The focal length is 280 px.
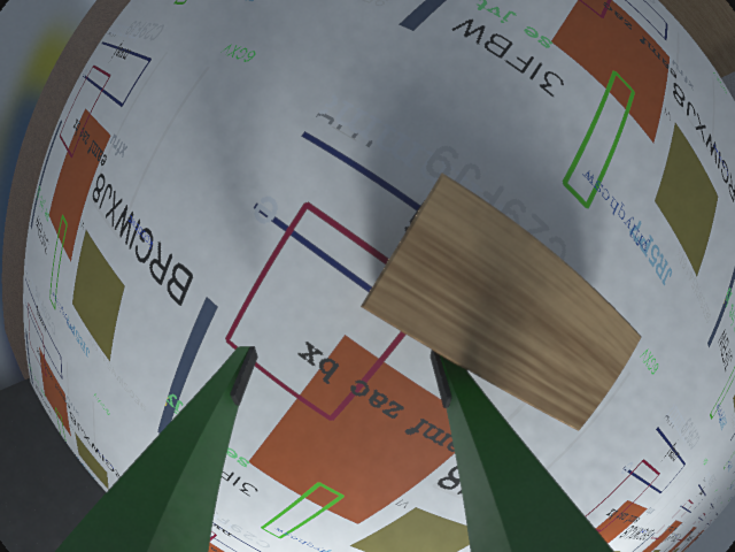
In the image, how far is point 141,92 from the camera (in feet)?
0.453

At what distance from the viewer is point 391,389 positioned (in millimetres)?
141

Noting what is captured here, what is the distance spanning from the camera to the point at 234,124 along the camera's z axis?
0.439 ft

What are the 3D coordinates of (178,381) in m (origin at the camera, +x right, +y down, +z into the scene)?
(-0.134, 0.074, 0.158)

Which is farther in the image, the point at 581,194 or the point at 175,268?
the point at 175,268

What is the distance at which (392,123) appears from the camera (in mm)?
125

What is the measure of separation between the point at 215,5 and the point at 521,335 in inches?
11.54

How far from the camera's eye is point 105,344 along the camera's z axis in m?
0.168

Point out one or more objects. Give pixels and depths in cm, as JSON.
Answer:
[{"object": "block", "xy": [502, 306], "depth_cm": 8.4}]

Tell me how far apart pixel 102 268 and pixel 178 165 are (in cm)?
11.8

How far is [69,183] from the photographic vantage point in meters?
0.158

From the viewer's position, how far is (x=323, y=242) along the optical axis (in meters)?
0.136

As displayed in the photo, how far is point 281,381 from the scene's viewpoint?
0.484 ft

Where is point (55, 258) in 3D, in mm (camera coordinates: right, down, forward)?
(-342, -20, 171)

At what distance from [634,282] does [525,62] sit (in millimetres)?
147

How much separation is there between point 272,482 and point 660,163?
14.08 inches

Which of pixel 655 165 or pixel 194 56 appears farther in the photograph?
pixel 194 56

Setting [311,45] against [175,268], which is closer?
[311,45]
